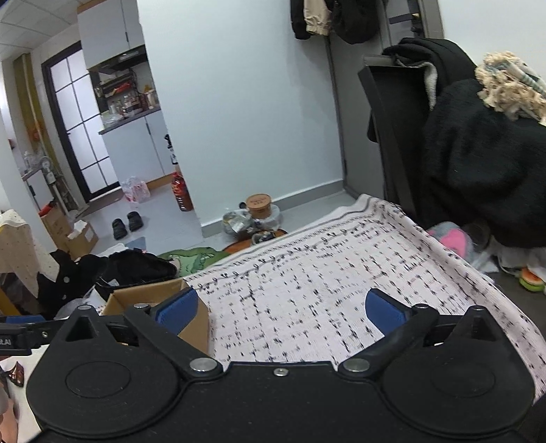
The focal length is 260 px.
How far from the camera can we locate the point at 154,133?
2.186m

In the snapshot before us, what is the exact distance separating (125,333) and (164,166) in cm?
257.6

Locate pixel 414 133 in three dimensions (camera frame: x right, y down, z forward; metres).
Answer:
(0.266, -0.169, 0.423)

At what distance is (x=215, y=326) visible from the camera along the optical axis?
39.8 cm

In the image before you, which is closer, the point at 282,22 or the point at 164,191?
the point at 282,22

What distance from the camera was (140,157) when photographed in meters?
2.256

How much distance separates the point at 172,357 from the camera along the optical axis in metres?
0.057

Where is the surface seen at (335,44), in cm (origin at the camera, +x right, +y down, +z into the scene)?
(32.0, -93.9, 112.2)

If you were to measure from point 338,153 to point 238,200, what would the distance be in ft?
2.198

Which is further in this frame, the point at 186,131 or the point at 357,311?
the point at 186,131

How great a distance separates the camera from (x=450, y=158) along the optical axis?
0.344 m

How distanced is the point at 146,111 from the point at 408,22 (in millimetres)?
2267

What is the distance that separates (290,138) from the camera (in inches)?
55.49

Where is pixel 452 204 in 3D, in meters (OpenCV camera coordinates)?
(0.316, -0.032, 0.380)

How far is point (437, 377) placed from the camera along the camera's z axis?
1.70 inches

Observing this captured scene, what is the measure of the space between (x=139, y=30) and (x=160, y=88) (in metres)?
1.544

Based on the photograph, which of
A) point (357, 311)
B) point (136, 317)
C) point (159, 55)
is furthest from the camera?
point (159, 55)

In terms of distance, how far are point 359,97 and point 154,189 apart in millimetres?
2039

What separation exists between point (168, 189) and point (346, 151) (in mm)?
1631

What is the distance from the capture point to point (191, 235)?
5.060ft

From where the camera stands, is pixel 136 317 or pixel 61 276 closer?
pixel 136 317

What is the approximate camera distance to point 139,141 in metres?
2.177

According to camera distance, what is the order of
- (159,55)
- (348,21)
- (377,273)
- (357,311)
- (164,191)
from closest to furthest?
(357,311), (377,273), (348,21), (159,55), (164,191)
